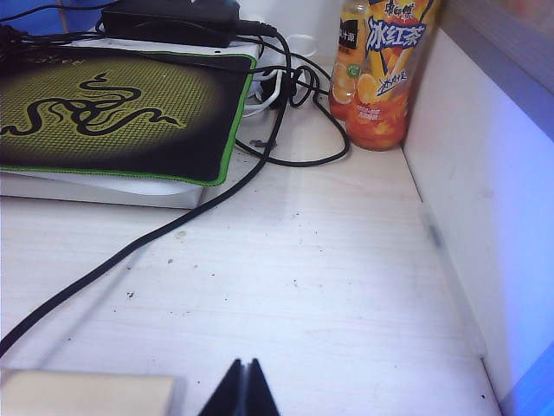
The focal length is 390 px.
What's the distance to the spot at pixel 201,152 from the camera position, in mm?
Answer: 295 mm
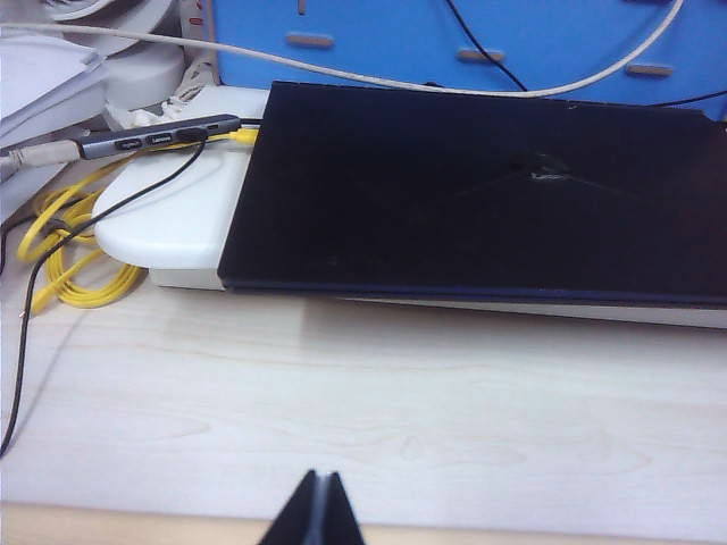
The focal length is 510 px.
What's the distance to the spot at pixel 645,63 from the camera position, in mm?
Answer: 459 mm
